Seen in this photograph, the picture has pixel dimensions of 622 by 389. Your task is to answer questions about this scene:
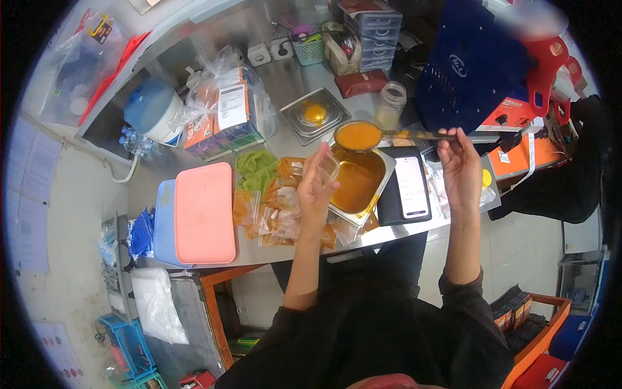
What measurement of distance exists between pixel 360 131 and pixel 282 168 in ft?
1.105

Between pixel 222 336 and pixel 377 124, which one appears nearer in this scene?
pixel 377 124

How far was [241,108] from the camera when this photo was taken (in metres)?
0.466

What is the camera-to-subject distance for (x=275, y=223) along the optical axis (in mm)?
505

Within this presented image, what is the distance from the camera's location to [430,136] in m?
0.227

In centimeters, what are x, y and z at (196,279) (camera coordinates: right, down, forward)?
(-37.2, 25.9, 53.2)

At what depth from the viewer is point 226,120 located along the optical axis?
462mm

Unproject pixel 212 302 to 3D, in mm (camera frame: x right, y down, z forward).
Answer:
(-342, 355, 564)

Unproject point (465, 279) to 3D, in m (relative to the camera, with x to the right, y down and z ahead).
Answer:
(0.284, 0.145, 0.261)

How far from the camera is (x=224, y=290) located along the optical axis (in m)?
1.172

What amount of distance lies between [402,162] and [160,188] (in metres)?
0.831

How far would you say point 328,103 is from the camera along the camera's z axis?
0.576 m

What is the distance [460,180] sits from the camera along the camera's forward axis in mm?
232

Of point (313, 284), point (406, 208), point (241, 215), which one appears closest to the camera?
point (313, 284)

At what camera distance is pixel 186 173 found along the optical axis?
568 mm

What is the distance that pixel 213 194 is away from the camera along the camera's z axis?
21.88 inches

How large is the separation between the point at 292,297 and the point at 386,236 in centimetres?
41.6

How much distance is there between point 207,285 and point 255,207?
346 millimetres

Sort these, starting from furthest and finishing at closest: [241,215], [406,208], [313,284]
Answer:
1. [241,215]
2. [406,208]
3. [313,284]

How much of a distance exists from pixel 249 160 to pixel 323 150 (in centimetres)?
31.4

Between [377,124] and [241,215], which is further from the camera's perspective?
[241,215]

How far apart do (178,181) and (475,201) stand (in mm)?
779
